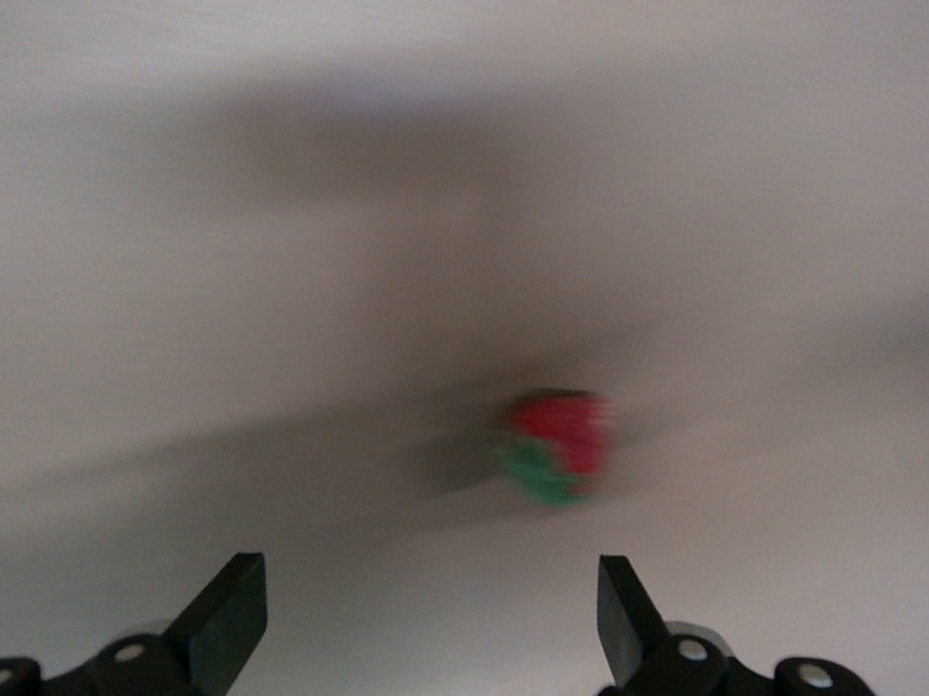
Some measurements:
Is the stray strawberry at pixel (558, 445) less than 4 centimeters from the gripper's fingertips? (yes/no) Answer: No
